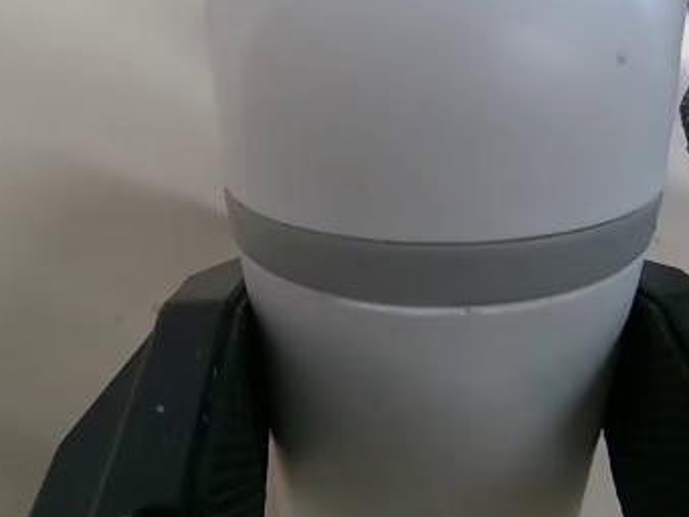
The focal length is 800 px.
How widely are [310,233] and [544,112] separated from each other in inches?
0.86

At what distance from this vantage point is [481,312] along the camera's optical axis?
0.220 feet

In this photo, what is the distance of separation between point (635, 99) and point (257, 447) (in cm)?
4.9

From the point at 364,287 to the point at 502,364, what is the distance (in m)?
0.014

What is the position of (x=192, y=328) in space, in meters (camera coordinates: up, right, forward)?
(-0.006, -0.014, 0.075)

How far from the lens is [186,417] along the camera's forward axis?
2.57 inches

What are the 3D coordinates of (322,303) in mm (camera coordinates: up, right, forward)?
(-4, -2, 70)

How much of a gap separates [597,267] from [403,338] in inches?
0.71

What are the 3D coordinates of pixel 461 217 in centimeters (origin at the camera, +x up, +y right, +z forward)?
(0.3, 1.0, 6.5)

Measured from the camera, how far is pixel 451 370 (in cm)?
7.0

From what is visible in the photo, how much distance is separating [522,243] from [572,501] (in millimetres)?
38

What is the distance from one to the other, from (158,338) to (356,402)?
0.019m

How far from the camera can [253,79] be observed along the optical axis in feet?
0.220

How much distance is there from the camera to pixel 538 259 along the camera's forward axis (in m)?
0.067

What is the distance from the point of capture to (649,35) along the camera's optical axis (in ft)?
0.220

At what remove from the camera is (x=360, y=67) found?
2.47 inches

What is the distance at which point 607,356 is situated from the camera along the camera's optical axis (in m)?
0.077

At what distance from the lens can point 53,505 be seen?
0.062m
